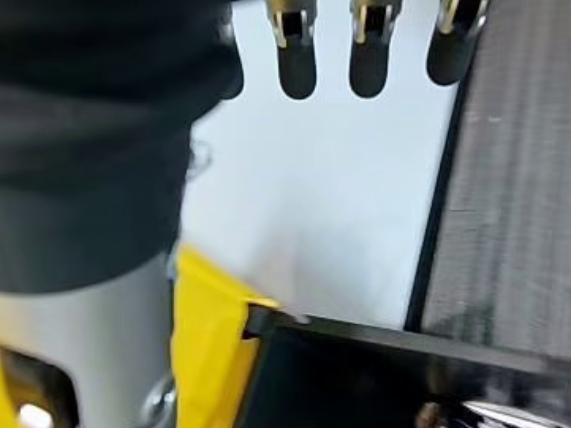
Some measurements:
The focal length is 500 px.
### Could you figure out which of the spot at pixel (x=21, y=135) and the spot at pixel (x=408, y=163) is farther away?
the spot at pixel (x=408, y=163)

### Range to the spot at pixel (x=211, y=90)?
roughly 6.0 centimetres

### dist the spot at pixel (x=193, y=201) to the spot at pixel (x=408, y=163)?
roughly 44.7 centimetres

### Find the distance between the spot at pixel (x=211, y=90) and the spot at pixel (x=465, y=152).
roughly 80.0 centimetres

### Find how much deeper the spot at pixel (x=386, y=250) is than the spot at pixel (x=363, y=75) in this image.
roughly 51.5 centimetres

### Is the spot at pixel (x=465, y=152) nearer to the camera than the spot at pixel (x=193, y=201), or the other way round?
the spot at pixel (x=193, y=201)

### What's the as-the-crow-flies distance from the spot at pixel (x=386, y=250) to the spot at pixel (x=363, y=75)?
roughly 53.7 centimetres

